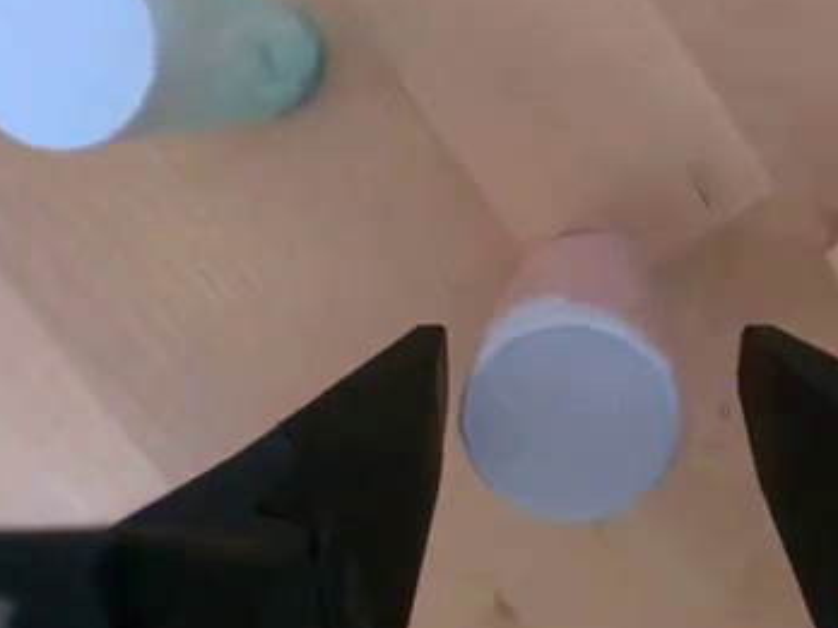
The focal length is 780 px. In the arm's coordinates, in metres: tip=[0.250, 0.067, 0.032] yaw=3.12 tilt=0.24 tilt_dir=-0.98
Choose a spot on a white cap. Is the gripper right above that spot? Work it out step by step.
White cap: pixel (571, 410)
Spot straight below the gripper: (607, 365)
Error right in the picture ≈ -0.002 m
Error up in the picture ≈ 0.002 m
Picture right, in the arm's axes = (cos(yaw), sin(yaw)) = (cos(3.12), sin(3.12)) = (-1.000, 0.022)
Picture up, in the arm's axes = (-sin(yaw), cos(yaw)) = (-0.022, -1.000)
Move = error right × picture right + error up × picture up = -0.002 × (-1.000, 0.022) + 0.002 × (-0.022, -1.000) = (0.002, -0.002) m
Target = tip + move = (0.250, 0.067) + (0.002, -0.002) = (0.252, 0.065) m
Distance to move = √(0.002² + (-0.002)²) = 0.003 m
Lined up (within 0.02 m)? 0.003 < 0.02, so yes
